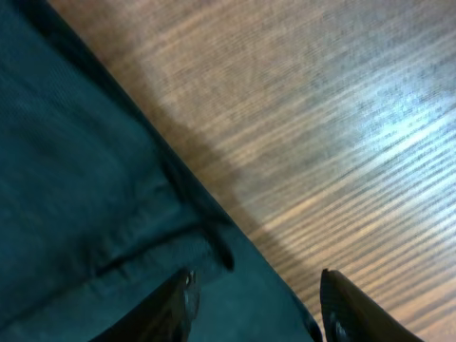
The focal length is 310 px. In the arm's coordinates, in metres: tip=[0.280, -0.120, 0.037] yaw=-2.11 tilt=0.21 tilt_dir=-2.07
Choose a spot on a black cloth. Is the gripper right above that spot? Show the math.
Black cloth: pixel (89, 215)
Where the gripper would land: (237, 205)
Offset right in the image ≈ -0.061 m
Offset up in the image ≈ 0.002 m
Image right, in the arm's axes = (cos(yaw), sin(yaw)) = (cos(-2.11), sin(-2.11)) = (-0.513, -0.858)
Image up, in the arm's axes = (-sin(yaw), cos(yaw)) = (0.858, -0.513)
Move = offset right · image right + offset up · image up = -0.061 · (-0.513, -0.858) + 0.002 · (0.858, -0.513) = (0.033, 0.051) m
Target = tip + move = (0.280, -0.120) + (0.033, 0.051) = (0.313, -0.069) m
Length of the move = √(0.033² + 0.051²) = 0.061 m
Lined up (within 0.02 m)? 0.061 ≥ 0.02, so no
